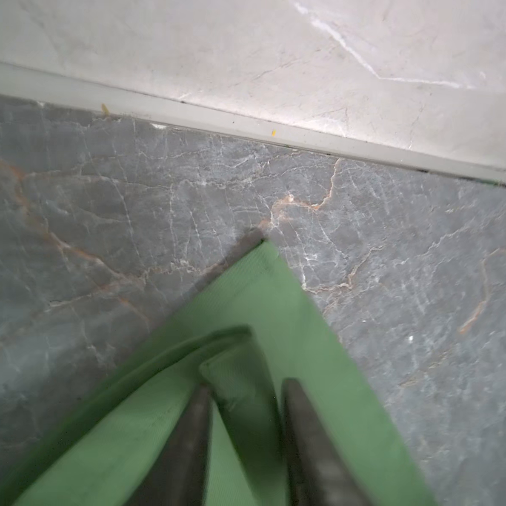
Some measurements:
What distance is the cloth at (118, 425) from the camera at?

I'd say 13.5 cm.

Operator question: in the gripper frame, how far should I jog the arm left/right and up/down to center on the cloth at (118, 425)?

In gripper coordinates, pointing the fingers straight at the cloth at (118, 425) calls for a shift of 6.1 cm to the left and 4.7 cm down.

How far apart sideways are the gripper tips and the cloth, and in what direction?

6.1 cm to the left to line up with the cloth.

